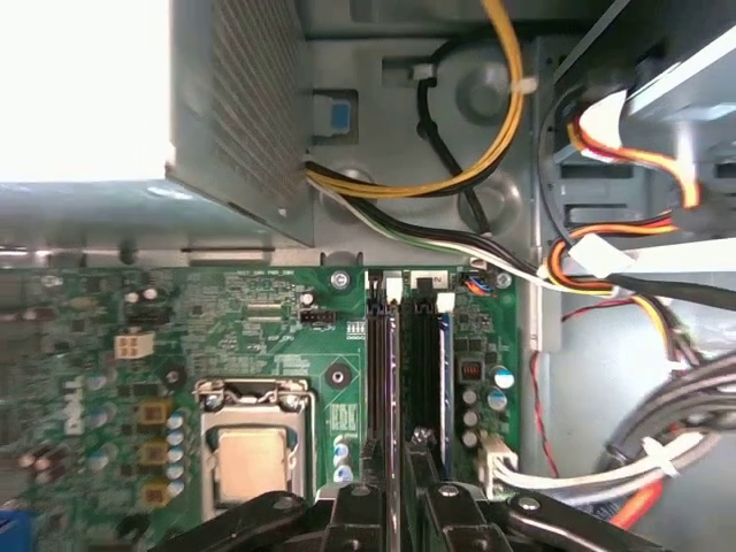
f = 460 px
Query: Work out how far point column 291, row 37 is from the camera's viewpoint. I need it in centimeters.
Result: It's 16.4 cm away.
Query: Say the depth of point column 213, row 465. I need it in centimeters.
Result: Roughly 20.0 cm from the viewpoint.
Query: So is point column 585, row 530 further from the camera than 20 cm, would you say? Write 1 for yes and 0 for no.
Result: 0
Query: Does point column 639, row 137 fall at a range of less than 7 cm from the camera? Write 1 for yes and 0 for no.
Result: 0
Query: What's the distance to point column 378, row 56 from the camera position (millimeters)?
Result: Estimated at 214 mm.
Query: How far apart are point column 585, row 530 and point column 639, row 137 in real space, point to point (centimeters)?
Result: 13.5 cm or so.
